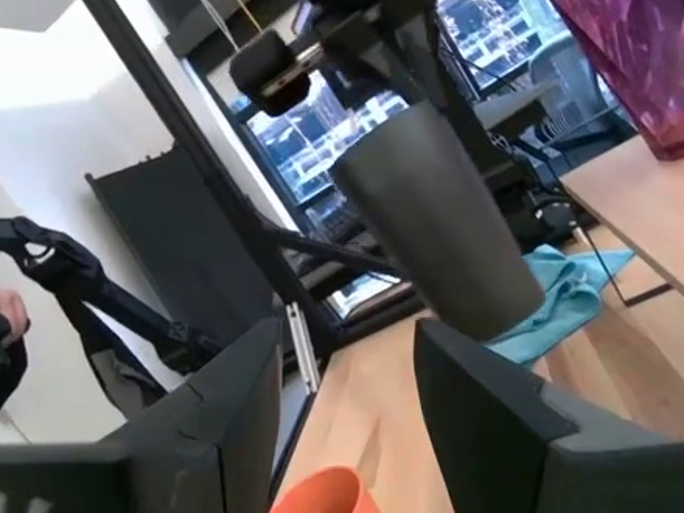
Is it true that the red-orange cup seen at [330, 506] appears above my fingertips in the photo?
no
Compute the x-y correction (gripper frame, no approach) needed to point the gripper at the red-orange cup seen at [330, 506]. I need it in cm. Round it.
right 1 and down 24
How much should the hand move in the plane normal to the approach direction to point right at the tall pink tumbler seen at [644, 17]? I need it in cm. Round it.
right 22 and up 9
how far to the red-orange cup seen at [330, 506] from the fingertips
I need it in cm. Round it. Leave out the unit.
29
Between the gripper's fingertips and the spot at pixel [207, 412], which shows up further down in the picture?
the spot at pixel [207, 412]
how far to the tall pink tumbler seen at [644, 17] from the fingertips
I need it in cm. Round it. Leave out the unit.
36
